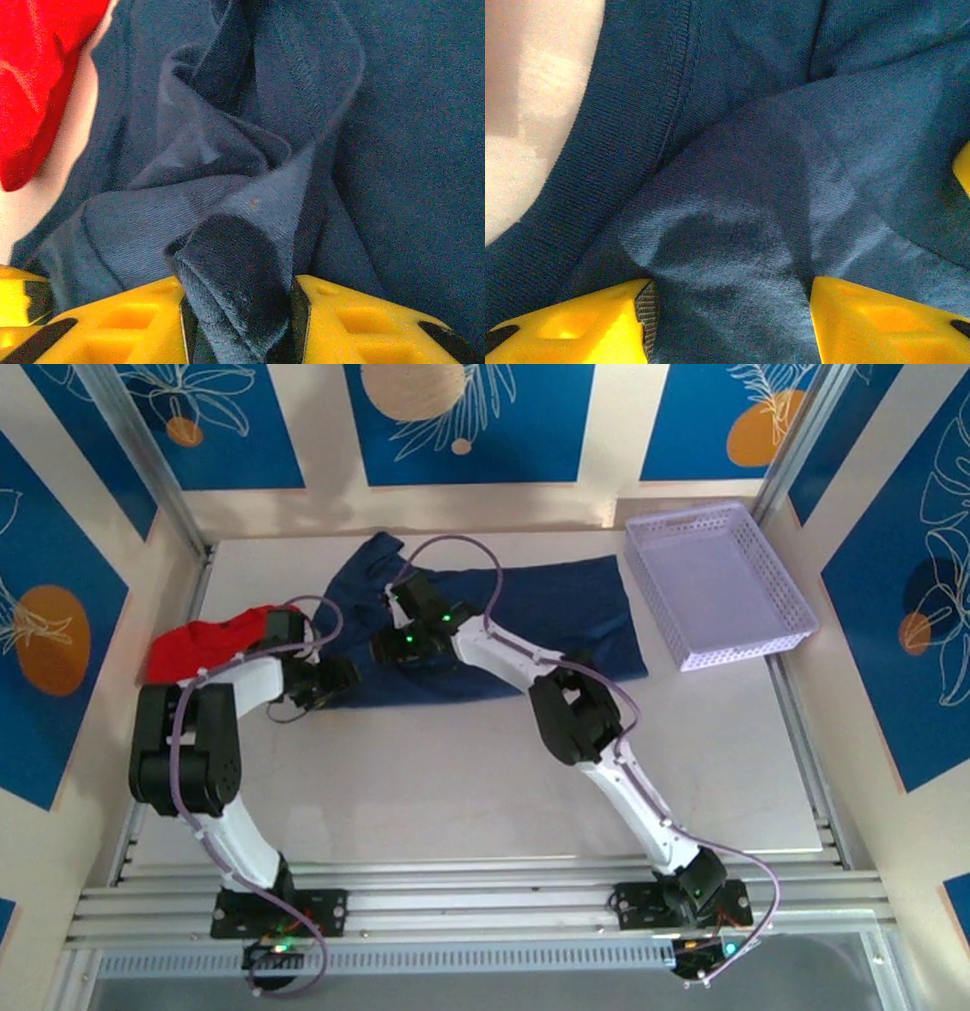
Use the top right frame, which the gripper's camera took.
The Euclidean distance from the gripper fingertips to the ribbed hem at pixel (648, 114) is 60mm.
